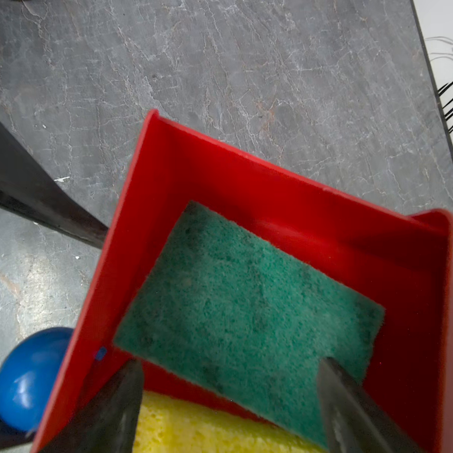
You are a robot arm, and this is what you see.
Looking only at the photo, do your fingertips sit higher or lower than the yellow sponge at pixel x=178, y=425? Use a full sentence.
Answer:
In the photo, the fingertips appear higher than the yellow sponge at pixel x=178, y=425.
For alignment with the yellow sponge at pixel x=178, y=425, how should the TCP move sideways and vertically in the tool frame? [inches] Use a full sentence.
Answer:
Aligning the claw with the yellow sponge at pixel x=178, y=425 in the end effector's frame takes 0.9in left and 1.0in down.
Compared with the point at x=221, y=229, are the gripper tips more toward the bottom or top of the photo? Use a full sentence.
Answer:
The gripper tips are closer to the bottom edge than the point at x=221, y=229.
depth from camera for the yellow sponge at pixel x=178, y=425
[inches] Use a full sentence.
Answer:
The yellow sponge at pixel x=178, y=425 lies at roughly 4.0in from the camera.
